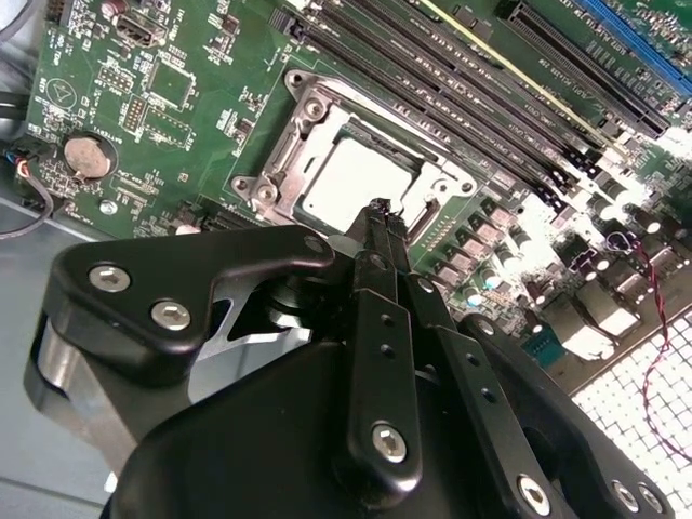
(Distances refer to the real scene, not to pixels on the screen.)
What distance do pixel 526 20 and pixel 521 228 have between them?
0.10m

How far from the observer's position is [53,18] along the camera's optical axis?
166 millimetres

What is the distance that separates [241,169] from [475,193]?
114mm

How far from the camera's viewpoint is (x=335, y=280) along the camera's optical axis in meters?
0.11

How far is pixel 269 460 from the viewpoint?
61mm

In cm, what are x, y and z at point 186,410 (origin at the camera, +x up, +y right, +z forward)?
(-2.3, -2.4, 6.5)

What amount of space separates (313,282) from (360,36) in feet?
0.37

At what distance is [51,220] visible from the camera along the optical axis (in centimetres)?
20.9

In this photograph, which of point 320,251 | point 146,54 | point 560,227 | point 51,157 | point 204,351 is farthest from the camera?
point 560,227

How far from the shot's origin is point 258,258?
0.10 m

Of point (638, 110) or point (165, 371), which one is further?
point (638, 110)

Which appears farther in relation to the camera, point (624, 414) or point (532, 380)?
point (624, 414)

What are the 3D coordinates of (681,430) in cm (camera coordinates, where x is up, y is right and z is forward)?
(-7.6, 14.8, 18.5)

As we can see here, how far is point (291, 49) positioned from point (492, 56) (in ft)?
0.27

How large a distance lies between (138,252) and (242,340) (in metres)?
0.03

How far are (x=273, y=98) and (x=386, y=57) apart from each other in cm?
5.1

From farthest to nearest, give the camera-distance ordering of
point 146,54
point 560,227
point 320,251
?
point 560,227, point 146,54, point 320,251

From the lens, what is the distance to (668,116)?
0.19 m

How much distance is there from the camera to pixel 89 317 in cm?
6.7

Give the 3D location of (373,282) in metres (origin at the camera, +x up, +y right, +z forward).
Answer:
(-0.007, 0.007, 0.110)

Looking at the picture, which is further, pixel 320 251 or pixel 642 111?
pixel 642 111

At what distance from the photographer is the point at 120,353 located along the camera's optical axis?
0.223 feet

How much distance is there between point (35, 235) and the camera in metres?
0.20
